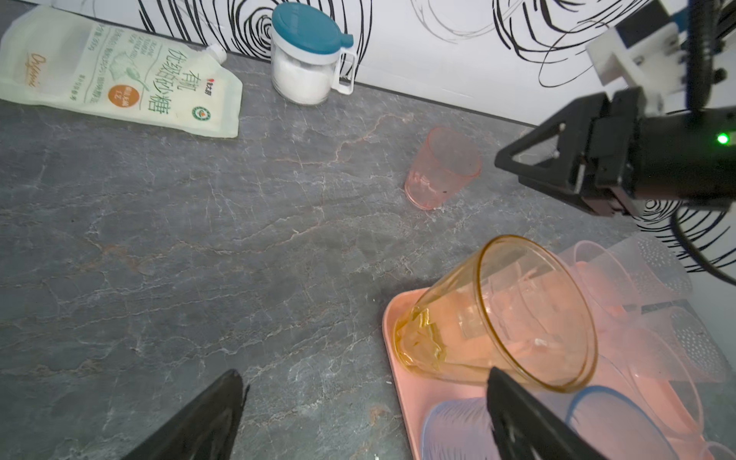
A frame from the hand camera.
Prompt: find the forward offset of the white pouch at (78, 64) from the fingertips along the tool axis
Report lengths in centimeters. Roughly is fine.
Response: 25 cm.

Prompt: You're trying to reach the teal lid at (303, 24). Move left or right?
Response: Left.

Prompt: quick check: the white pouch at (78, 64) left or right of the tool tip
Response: Left.

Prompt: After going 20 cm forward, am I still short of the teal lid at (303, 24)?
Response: Yes.

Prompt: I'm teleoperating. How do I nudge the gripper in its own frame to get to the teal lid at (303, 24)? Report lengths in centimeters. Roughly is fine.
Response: Left 7 cm, up 16 cm, forward 32 cm.

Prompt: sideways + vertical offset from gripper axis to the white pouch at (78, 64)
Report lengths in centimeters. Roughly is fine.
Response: Left 29 cm, up 12 cm.

